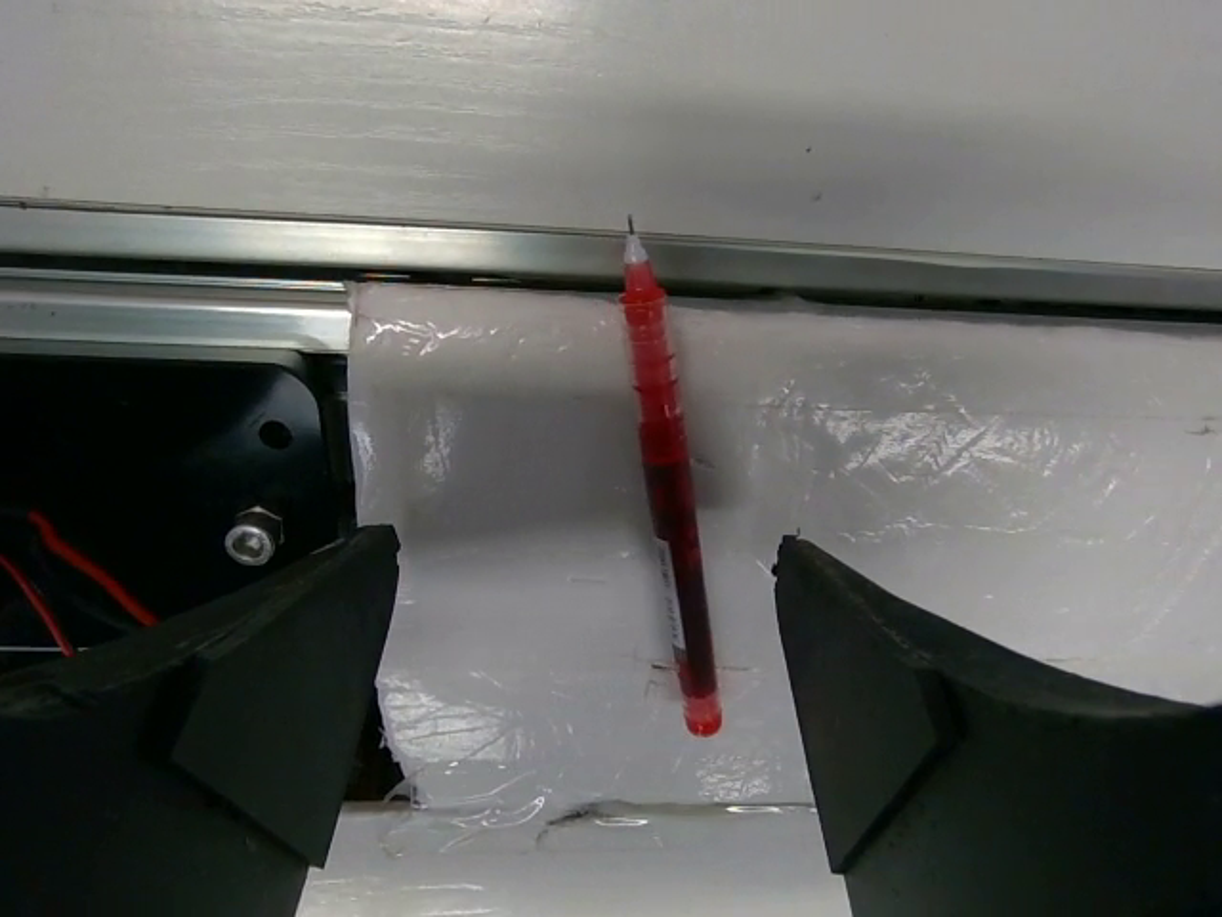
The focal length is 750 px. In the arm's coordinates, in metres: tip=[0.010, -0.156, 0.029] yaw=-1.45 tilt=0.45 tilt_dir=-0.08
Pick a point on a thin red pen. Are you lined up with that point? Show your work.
Thin red pen: at (655, 381)
Where the gripper would land: (576, 505)
Offset right in the image ≈ 0.016 m
Offset up in the image ≈ 0.028 m
Image right, in the arm's axes = (cos(yaw), sin(yaw)) = (cos(-1.45), sin(-1.45)) = (0.121, -0.993)
Image up, in the arm's axes = (-sin(yaw), cos(yaw)) = (0.993, 0.121)
Move = offset right × image right + offset up × image up = 0.016 × (0.121, -0.993) + 0.028 × (0.993, 0.121) = (0.030, -0.012) m
Goal = tip + move = (0.010, -0.156) + (0.030, -0.012) = (0.040, -0.168) m
Distance to move = √(0.030² + (-0.012)²) = 0.032 m
Lined up (within 0.02 m)? 0.032 ≥ 0.02, so no
